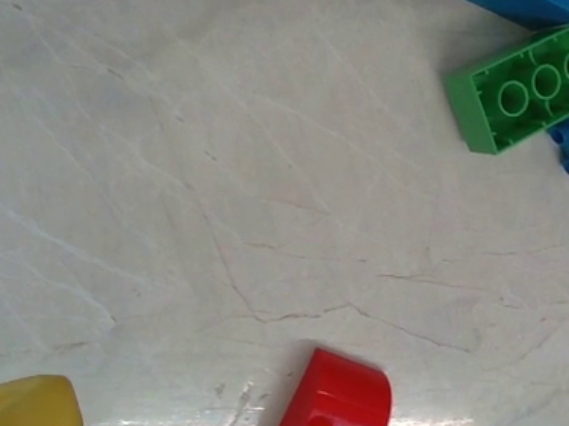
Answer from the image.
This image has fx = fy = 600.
Would pushing the green brick seen at [507, 98] toward the gripper mean moving it leftward in the camera's view?
[1] yes [2] no
[1] yes
Suppose the arm on whichever side of the frame is closer handles the green brick seen at [507, 98]. Is that the left-side arm?
[1] no [2] yes
[1] no
